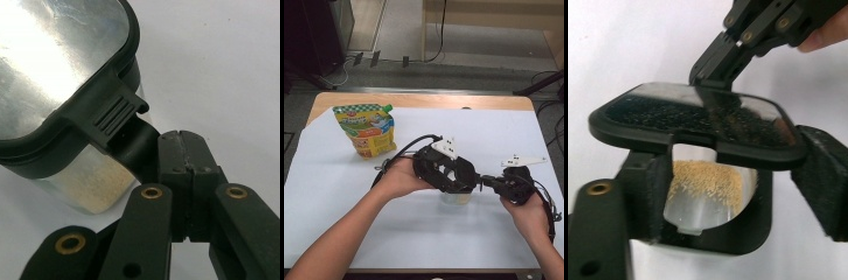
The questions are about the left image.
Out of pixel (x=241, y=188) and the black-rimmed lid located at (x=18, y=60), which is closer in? pixel (x=241, y=188)
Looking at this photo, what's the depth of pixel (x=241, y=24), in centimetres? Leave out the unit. 21.2
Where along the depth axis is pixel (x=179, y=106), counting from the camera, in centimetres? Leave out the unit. 18.8
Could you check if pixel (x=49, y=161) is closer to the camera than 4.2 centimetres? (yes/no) No
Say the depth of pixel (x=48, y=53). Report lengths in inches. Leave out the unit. 3.9
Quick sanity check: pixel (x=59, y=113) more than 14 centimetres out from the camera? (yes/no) No
